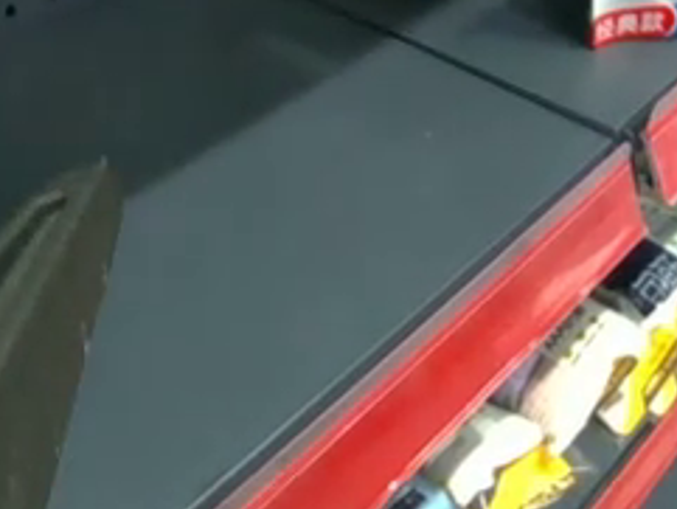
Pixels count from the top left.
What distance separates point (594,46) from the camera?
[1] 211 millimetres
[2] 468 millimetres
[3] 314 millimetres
[2] 468 millimetres

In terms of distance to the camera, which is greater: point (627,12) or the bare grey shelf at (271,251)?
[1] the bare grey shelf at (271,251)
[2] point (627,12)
[2] point (627,12)

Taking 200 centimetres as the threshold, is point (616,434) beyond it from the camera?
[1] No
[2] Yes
[1] No

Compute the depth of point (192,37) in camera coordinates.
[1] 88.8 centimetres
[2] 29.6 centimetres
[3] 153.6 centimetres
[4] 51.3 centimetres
[4] 51.3 centimetres

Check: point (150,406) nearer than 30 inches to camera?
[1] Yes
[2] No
[1] Yes

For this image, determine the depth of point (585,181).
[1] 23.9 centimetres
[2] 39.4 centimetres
[2] 39.4 centimetres

